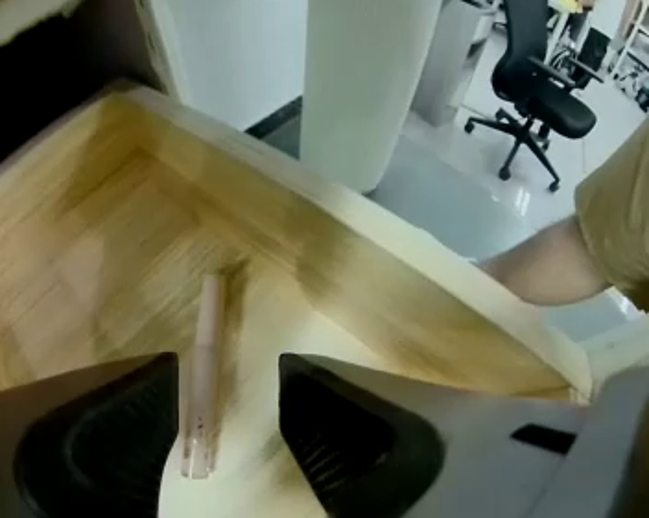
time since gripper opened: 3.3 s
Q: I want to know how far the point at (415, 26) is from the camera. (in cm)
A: 44.4 cm
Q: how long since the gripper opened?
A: It's been 3.3 s since the gripper opened.
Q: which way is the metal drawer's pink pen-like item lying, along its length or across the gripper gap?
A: The drawer is wooden, not metal, and the item lies lengthwise between the gripper fingers.
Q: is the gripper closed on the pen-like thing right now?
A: No, the fingers are open with a gap on either side of it.
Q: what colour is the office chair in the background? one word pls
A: Black
